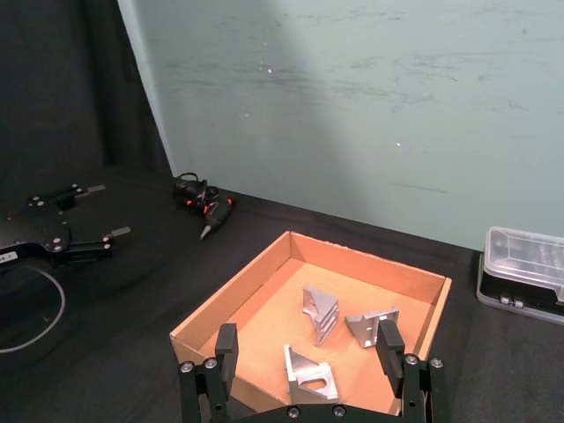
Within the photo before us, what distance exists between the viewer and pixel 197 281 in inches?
17.08

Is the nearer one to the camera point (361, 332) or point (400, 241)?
point (361, 332)

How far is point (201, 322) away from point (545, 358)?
0.320m

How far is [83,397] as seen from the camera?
302 mm

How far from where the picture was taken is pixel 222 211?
1.816 feet

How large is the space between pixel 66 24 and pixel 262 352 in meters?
0.887

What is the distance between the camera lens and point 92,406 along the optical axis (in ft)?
0.962

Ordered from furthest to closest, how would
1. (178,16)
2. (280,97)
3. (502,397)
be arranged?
1. (178,16)
2. (280,97)
3. (502,397)

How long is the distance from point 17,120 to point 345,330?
0.828 metres

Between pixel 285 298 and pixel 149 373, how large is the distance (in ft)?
0.517

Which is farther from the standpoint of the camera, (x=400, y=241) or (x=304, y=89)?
(x=304, y=89)

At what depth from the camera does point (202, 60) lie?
90.9 centimetres

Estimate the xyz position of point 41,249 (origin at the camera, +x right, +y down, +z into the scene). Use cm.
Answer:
(-22.6, 3.5, 32.4)

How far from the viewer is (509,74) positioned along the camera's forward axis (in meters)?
0.566

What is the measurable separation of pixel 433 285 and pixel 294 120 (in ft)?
1.858

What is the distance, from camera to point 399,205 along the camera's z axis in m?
0.782

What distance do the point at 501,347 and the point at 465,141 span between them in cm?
43.7

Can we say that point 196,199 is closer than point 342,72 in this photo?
Yes

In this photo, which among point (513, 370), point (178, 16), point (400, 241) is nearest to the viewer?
point (513, 370)

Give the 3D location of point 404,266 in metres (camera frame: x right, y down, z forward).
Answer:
(0.134, 0.059, 0.379)

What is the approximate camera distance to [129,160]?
101.9 cm

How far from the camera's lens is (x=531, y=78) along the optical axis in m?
0.553

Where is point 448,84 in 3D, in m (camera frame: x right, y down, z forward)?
(0.301, -0.232, 0.622)
